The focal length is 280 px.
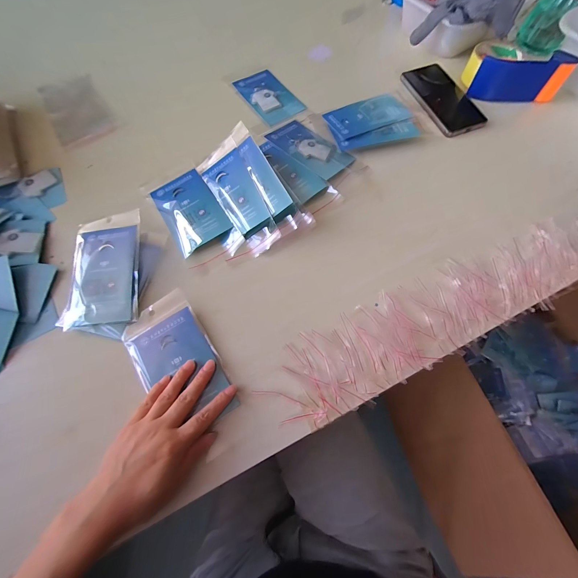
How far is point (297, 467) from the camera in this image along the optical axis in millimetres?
411

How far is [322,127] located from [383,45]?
0.281m

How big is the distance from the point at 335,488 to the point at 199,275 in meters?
0.361

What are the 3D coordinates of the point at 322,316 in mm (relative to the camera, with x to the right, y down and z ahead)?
(42, 35, 353)

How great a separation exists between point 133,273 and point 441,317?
15.76 inches

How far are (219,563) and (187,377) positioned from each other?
29.6 cm

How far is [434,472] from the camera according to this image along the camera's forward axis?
0.697 meters

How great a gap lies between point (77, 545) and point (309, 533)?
279mm

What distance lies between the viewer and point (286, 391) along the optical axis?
31.8 centimetres

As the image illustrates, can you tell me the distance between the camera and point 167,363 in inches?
12.86

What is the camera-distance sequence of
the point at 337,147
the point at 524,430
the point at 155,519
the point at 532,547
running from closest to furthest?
1. the point at 155,519
2. the point at 337,147
3. the point at 532,547
4. the point at 524,430

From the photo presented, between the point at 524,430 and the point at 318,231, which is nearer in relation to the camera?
the point at 318,231

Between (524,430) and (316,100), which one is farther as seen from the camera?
(524,430)

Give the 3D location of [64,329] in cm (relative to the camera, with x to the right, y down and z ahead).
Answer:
(-28.0, 5.1, 34.3)

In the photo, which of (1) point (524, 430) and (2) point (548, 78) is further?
(1) point (524, 430)

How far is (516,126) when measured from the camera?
0.473 m

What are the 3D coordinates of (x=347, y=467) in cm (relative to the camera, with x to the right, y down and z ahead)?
(8.7, 26.4, 41.2)

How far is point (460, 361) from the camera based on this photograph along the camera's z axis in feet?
2.233

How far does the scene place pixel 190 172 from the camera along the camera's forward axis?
0.445 m

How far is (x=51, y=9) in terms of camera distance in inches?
29.17

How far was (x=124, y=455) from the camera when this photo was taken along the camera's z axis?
10.32 inches

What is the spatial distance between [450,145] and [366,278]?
0.292 metres

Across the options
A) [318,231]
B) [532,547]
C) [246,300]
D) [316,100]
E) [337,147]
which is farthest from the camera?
[532,547]
